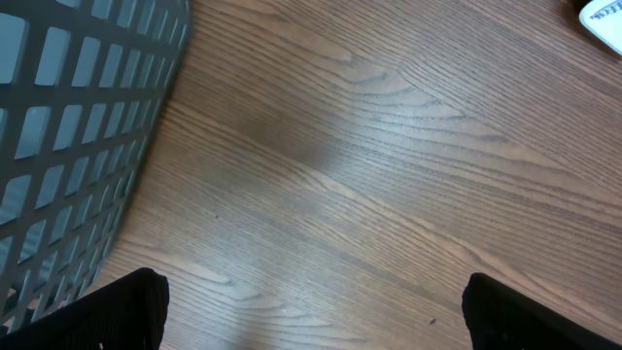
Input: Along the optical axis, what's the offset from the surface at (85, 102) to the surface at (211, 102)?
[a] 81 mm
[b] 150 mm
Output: b
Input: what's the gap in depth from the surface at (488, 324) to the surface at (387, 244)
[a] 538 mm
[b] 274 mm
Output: b
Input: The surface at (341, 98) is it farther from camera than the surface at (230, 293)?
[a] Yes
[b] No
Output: b
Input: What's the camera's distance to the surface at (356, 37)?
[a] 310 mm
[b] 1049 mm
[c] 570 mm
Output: a
